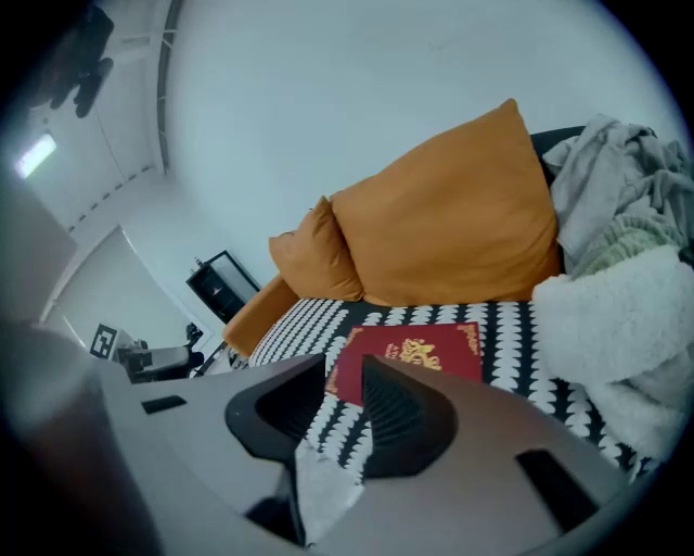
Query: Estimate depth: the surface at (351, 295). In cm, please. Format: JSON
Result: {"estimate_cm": 56}
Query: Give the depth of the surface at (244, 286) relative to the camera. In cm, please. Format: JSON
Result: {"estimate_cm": 212}
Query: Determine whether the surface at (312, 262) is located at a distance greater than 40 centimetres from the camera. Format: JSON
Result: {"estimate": true}
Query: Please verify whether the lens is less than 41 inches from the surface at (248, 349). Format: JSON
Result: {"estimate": true}
